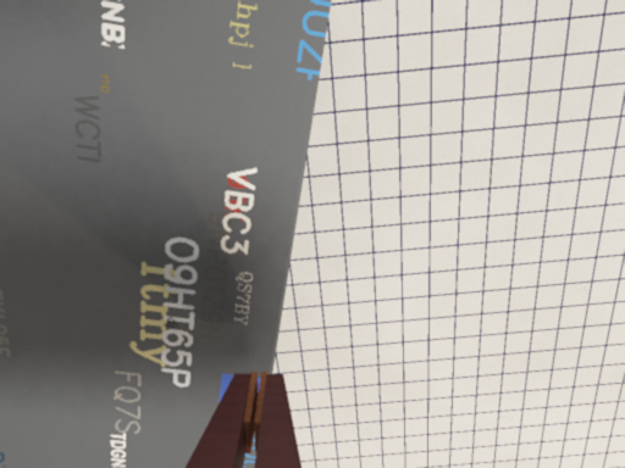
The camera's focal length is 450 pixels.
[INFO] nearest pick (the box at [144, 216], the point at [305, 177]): the box at [144, 216]
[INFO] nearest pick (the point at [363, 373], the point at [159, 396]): the point at [159, 396]
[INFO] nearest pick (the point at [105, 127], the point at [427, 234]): the point at [105, 127]
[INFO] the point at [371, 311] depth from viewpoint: 179 mm
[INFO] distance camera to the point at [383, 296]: 177 mm
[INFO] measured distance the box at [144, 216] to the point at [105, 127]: 21 mm
